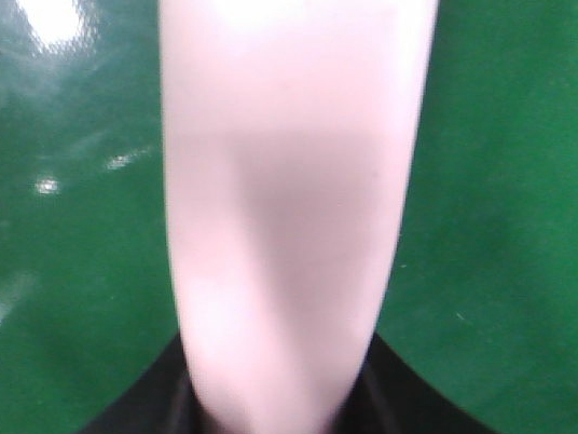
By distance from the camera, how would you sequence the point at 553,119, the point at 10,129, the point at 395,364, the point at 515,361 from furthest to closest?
the point at 515,361 > the point at 553,119 > the point at 10,129 > the point at 395,364

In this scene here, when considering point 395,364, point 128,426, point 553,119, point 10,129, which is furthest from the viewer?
point 553,119

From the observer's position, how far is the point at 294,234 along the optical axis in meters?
0.084

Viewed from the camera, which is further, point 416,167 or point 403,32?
point 416,167

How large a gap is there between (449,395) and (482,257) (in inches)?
1.97

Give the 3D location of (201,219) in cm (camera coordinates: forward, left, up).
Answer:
(8.7, 1.4, 0.0)

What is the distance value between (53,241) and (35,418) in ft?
0.195

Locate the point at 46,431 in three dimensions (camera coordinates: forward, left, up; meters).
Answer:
(0.165, 0.075, -0.067)

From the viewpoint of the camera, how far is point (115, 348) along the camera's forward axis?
0.521ft

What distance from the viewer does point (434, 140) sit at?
150 mm

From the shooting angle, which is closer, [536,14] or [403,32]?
[403,32]

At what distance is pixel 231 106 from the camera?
0.079 m

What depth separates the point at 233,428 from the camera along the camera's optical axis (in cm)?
9.6

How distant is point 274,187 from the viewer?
0.082m

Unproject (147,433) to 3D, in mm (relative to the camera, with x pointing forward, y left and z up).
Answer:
(71, 19, -29)

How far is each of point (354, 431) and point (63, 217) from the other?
0.097 m

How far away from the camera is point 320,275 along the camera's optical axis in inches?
3.44

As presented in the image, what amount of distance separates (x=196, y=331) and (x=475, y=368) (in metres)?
0.118

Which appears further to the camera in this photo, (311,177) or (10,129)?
(10,129)

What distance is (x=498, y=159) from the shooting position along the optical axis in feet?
0.510

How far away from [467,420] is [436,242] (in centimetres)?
8.9

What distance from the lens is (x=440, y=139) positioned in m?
0.150

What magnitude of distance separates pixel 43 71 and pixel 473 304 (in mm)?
140
